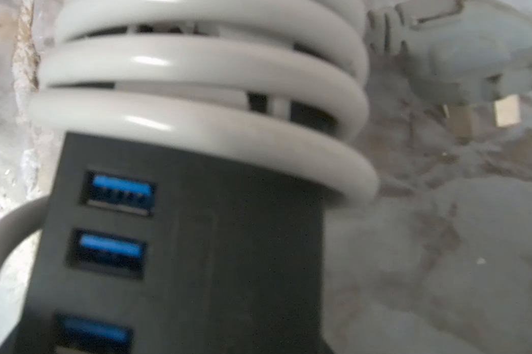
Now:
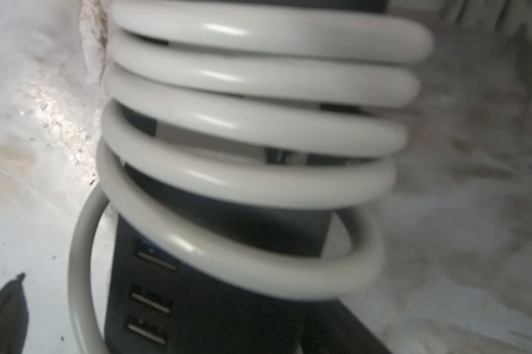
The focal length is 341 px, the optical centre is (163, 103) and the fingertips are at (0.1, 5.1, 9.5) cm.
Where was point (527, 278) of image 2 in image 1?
[447, 295]
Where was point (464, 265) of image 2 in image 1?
[392, 288]
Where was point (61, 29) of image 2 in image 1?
out of view
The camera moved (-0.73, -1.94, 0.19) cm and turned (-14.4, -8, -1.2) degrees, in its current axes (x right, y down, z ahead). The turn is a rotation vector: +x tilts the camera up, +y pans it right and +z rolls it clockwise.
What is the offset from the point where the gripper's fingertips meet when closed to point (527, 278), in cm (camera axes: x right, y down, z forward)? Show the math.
Same point in image 1: (447, 295)
Lens distortion: small
Corrected for the turn = (447, 295) rotated by (14.4, 8, 1.2) degrees = (496, 217)
Parallax in y = 217 - 278 = -61 px
Pixels from centre = 217 - 103 = 114 px
Depth = (focal length * move down - pixels from centre * move ahead) / parallax = (341 * (-1.94) - 114 * 0.19) / (-61) = (-661.54 - 21.66) / (-61) = -683.2 / (-61) = 11.2 cm
Right of the camera ≈ 12.0 cm
Down from the camera ≈ 5.4 cm
Offset = (right, down, depth) - fingertips = (12.0, 5.4, 11.2) - (0.1, 5.1, 9.5) = (11.9, 0.3, 1.7) cm
If I closed now, would that point be between the fingertips? no
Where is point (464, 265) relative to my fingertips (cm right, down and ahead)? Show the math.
Same point in image 1: (392, 288)
Lens distortion: small
Corrected for the turn = (392, 288) rotated by (14.4, 8, 1.2) degrees = (436, 206)
Parallax in y = 206 - 265 = -59 px
Pixels from centre = 206 - 103 = 103 px
Depth = (focal length * move down - pixels from centre * move ahead) / parallax = (341 * (-1.94) - 103 * 0.19) / (-59) = (-661.54 - 19.57) / (-59) = -681.11 / (-59) = 11.5 cm
Right of the camera ≈ 10.2 cm
Down from the camera ≈ 5.2 cm
Offset = (right, down, depth) - fingertips = (10.2, 5.2, 11.5) - (0.1, 5.1, 9.5) = (10.1, 0.1, 2.0) cm
If I closed now, would that point be between the fingertips? no
